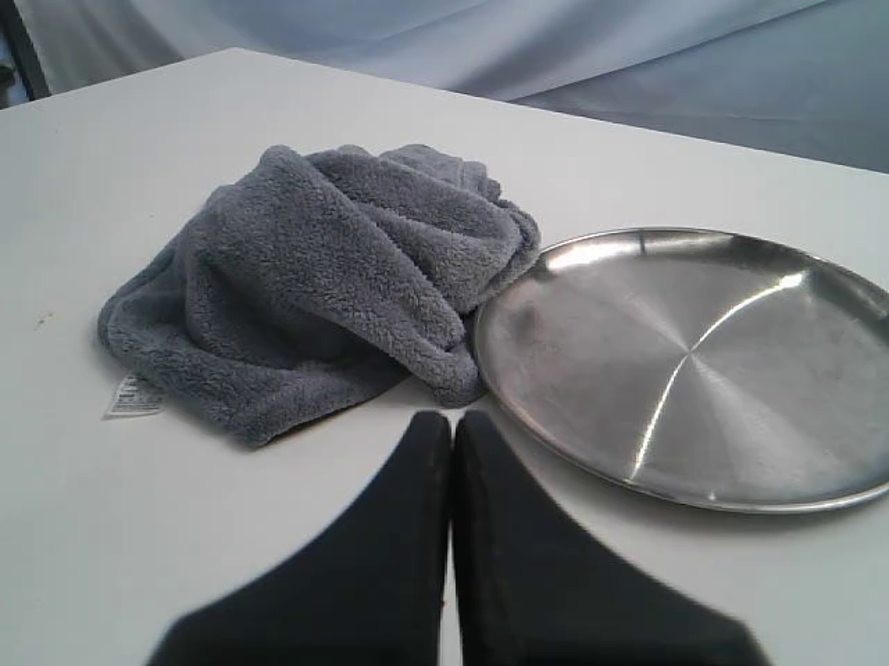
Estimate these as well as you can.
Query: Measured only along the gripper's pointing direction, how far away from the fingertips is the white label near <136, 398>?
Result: 0.264 m
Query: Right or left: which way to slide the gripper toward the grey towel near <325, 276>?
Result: left
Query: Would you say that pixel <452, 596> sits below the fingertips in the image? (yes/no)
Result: yes
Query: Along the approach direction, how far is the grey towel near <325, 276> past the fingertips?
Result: 0.244 m
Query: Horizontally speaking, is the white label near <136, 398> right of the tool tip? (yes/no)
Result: no
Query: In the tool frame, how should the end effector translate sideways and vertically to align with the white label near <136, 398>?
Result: left 0.180 m and down 0.121 m
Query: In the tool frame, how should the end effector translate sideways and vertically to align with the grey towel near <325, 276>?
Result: left 0.061 m and down 0.039 m
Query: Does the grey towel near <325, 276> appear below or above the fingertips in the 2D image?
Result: above
